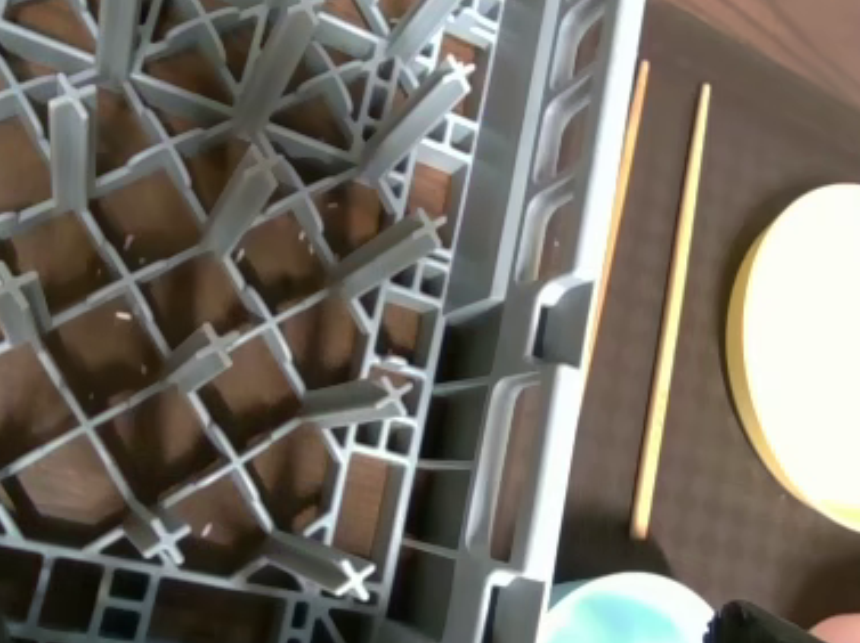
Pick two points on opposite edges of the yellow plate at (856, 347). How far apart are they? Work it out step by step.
Actual size ≈ 18.5 cm
Edge pixels: (856, 185), (856, 530)
Size in pixels = 530 − 185 = 345 px
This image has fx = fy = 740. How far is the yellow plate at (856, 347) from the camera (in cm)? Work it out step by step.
Depth = focal length × actual size / size in pixels = 740 × 18.5 / 345 = 39.7 cm
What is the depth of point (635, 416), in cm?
35.4
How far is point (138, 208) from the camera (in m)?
0.282
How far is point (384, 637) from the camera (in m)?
0.280
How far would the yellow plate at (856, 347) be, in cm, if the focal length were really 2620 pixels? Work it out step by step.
Depth = focal length × actual size / size in pixels = 2620 × 18.5 / 345 = 140.5 cm
